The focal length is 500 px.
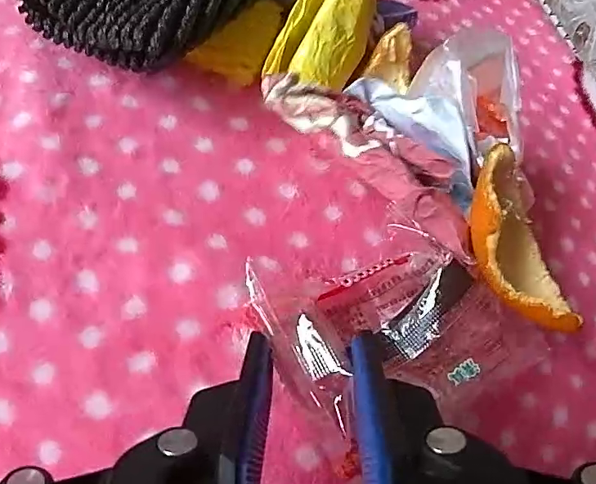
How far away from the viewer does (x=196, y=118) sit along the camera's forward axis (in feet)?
0.612

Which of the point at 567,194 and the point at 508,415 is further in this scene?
the point at 567,194

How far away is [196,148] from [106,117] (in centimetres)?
3.7

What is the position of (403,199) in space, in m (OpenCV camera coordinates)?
(0.031, -0.013, 0.148)

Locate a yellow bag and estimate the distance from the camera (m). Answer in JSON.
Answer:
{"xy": [327, 11], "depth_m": 0.190}

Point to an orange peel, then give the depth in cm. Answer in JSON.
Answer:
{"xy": [515, 257], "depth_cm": 14.7}

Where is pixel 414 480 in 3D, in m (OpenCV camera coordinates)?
(0.018, 0.038, 0.072)

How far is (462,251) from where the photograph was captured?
5.53 inches

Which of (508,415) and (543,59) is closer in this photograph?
(508,415)

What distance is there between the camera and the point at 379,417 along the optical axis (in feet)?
0.280

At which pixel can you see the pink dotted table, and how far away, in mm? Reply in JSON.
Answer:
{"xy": [90, 191], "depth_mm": 158}

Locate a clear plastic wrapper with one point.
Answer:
[384,322]

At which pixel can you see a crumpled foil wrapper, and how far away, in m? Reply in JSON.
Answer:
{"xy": [384, 134], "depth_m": 0.147}

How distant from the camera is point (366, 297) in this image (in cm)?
14.1

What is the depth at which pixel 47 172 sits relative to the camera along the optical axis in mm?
156

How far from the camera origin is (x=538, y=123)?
9.84 inches

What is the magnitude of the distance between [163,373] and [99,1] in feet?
0.451

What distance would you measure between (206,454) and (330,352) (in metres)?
0.053

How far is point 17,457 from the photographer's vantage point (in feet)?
0.363

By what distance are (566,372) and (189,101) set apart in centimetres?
18.2

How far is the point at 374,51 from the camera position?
0.208 metres
